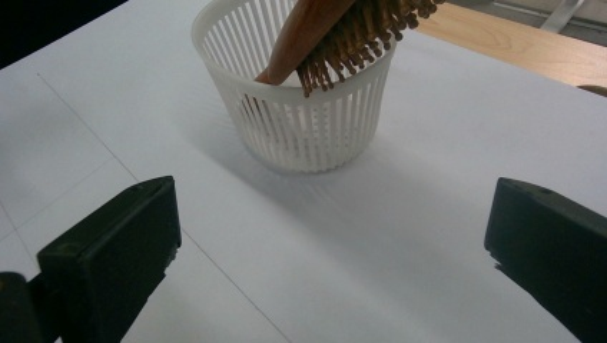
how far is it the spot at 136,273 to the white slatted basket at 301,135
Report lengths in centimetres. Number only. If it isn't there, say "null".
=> 14.4
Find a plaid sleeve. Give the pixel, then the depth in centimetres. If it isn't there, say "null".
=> null
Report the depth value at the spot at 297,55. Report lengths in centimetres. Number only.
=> 15.2
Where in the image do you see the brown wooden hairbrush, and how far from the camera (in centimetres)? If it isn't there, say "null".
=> 344,27, 13.9 centimetres
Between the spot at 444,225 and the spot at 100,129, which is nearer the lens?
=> spot at 444,225
